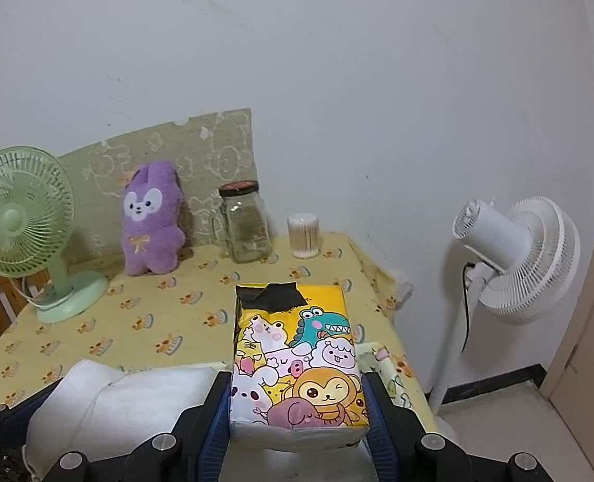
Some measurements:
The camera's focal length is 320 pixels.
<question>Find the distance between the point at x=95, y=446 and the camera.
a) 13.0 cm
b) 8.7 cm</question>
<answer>b</answer>
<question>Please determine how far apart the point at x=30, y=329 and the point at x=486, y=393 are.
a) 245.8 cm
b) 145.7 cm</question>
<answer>b</answer>
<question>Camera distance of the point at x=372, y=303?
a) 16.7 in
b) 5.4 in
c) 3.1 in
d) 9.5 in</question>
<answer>a</answer>
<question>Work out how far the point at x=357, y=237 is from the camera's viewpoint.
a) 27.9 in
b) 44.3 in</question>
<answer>a</answer>
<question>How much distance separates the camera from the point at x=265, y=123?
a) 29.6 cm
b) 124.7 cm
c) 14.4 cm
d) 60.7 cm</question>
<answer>d</answer>
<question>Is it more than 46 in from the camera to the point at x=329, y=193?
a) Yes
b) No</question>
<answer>b</answer>
